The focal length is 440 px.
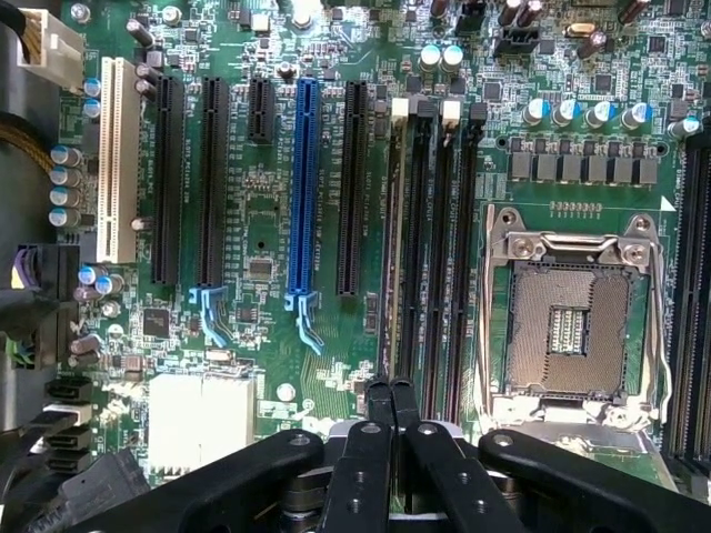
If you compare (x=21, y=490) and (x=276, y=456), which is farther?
(x=21, y=490)

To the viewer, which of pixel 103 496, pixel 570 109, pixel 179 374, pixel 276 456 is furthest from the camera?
pixel 179 374

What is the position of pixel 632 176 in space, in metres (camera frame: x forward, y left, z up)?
(0.181, -0.116, 0.040)

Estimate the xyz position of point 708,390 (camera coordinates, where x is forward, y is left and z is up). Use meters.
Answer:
(0.185, -0.152, -0.051)

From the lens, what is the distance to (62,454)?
19.8cm

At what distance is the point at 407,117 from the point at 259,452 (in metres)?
0.13

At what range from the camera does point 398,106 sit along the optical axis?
17.2 cm

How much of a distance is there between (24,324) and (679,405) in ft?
0.84

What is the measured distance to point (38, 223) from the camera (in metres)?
0.20

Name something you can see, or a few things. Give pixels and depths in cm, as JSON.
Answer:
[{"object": "ram", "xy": [389, 267], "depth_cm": 19.1}]

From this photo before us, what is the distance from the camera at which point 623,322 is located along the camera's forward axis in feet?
0.61

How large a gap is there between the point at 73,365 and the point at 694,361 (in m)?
0.27

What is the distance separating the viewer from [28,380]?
19.7cm

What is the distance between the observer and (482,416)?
0.627 feet

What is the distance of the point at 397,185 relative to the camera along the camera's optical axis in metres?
0.19

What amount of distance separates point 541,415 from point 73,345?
0.676 ft

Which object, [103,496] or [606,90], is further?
[606,90]

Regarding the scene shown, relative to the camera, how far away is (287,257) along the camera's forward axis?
0.20m
